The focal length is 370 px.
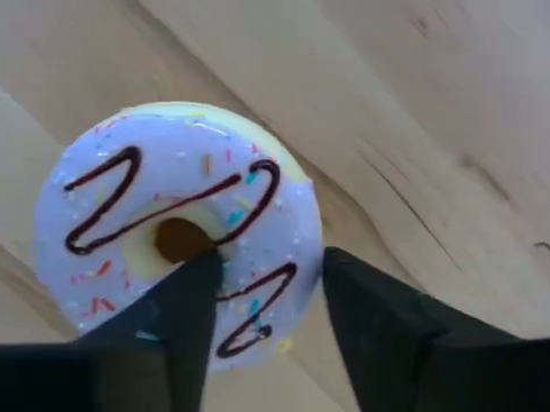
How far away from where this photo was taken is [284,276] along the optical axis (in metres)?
0.104

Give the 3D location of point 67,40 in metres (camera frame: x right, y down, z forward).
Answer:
(-0.064, -0.051, 0.109)

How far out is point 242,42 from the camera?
0.372 ft

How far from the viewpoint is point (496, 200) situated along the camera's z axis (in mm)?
131

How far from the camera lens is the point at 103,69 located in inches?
4.42

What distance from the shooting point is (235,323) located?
4.14 inches

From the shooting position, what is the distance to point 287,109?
0.391 ft

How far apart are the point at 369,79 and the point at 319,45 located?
0.019 metres

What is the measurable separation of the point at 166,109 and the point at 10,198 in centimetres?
7.1

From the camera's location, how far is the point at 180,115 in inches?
3.65

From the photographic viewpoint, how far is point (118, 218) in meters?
0.096

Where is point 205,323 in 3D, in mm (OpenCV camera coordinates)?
(-15, 25, 79)

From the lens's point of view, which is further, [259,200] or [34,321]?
[34,321]

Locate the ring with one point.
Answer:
(272,285)

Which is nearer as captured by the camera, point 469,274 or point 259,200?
point 259,200

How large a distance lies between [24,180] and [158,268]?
0.196 ft

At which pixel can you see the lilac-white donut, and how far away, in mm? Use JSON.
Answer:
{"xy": [107, 218], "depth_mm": 96}

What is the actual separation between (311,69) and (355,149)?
2.9 centimetres

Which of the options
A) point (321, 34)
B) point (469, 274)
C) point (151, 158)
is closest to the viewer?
point (151, 158)
